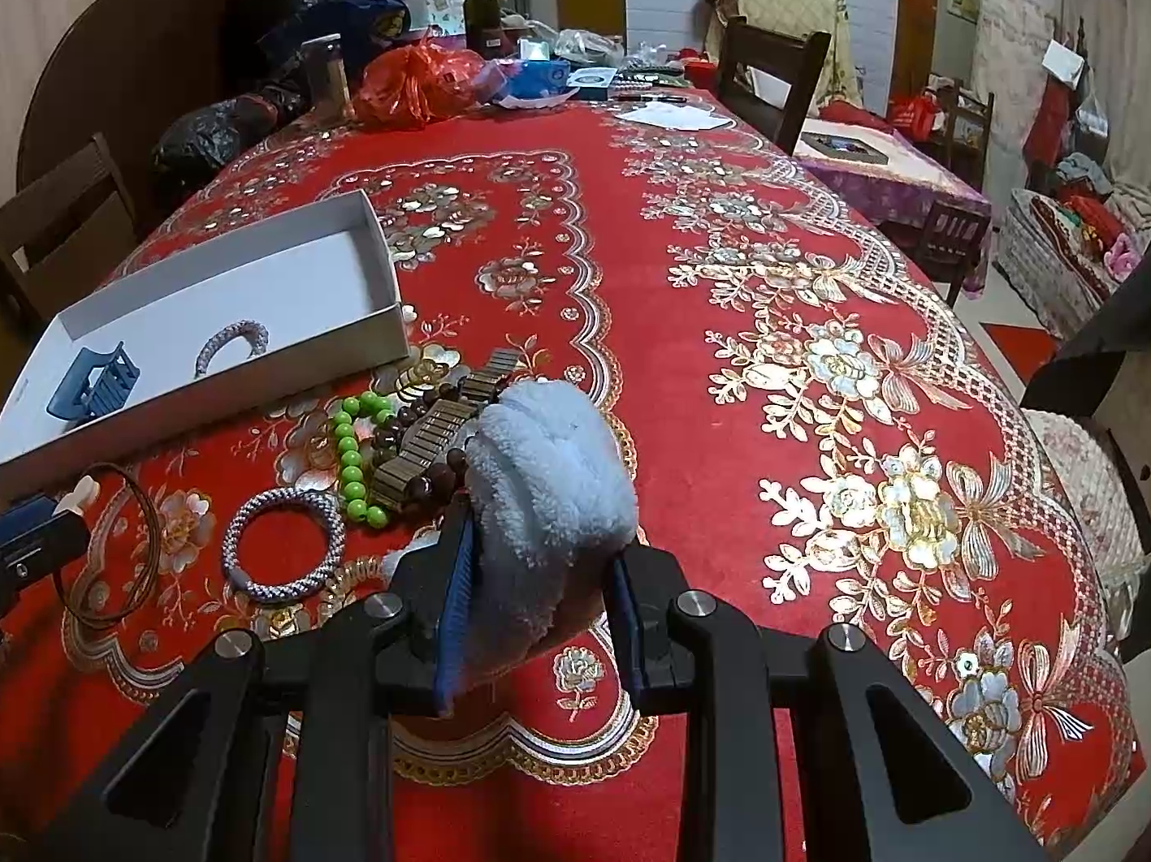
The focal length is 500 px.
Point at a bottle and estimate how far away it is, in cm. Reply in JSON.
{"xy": [484, 36], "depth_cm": 84.1}
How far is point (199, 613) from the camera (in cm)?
16.5
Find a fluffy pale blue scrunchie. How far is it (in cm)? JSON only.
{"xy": [552, 493], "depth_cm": 9.2}
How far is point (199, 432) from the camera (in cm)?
24.4
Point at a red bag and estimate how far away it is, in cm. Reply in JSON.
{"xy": [421, 83], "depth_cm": 67.1}
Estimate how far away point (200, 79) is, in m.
1.012
